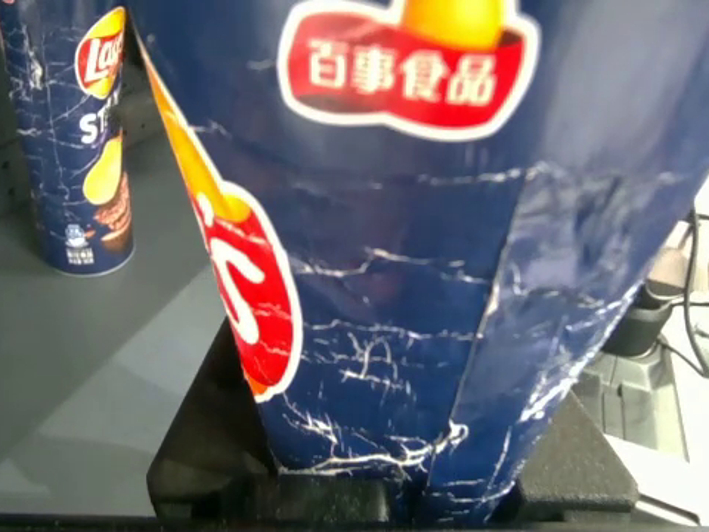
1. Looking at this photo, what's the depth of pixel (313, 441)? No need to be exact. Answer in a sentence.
The camera is separated from pixel (313, 441) by 7 cm.
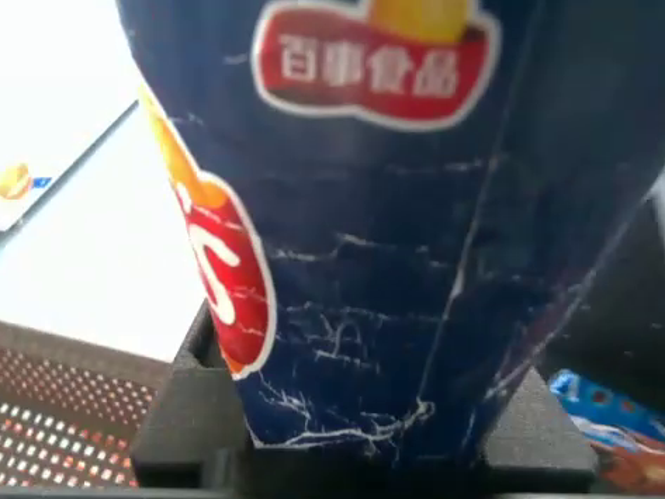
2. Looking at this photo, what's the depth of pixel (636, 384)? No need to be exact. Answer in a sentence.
The camera is separated from pixel (636, 384) by 55 cm.
